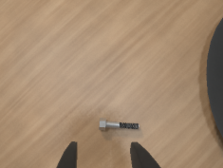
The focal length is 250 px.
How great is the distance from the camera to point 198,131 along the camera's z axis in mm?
220

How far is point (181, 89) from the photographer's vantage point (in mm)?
225

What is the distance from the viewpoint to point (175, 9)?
237 millimetres

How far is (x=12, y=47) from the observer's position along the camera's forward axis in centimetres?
22.9

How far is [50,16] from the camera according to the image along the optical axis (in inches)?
9.23

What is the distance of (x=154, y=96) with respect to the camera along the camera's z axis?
0.224 metres
